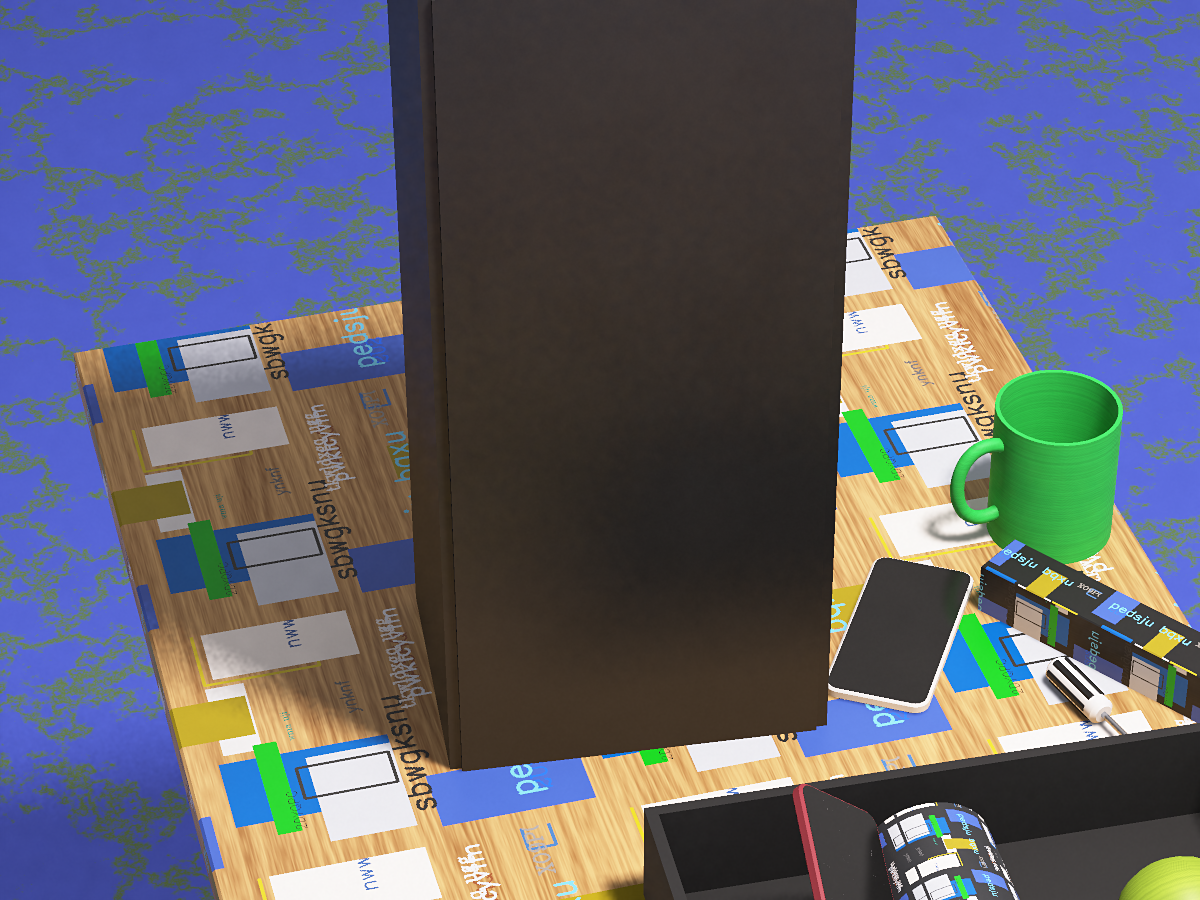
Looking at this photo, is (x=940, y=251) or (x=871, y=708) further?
(x=940, y=251)

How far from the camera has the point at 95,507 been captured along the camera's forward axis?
409.1cm

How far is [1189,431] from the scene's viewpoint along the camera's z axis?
419.1 centimetres

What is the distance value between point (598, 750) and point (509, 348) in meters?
0.338

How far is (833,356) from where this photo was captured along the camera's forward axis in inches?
88.49

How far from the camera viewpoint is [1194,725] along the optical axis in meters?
2.319

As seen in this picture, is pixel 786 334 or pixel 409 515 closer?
pixel 786 334

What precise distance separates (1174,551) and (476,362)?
1.956m

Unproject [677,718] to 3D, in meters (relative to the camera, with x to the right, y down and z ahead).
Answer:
(0.051, 0.177, 2.403)

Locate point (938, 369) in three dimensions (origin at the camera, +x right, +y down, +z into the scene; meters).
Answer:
(0.256, -0.061, 2.753)

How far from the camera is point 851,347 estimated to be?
9.109 ft

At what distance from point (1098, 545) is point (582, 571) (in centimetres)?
44.7

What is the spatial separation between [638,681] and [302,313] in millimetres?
2073

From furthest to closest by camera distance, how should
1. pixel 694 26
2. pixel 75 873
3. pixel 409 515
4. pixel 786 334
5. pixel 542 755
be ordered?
pixel 75 873
pixel 409 515
pixel 542 755
pixel 786 334
pixel 694 26

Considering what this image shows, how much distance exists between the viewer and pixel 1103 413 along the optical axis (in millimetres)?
2568

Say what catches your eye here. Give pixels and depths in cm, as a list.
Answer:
- phone [899, 635]: 249.4 cm
- mug [1048, 465]: 251.4 cm

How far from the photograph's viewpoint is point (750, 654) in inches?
93.67

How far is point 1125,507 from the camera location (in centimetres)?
407.9
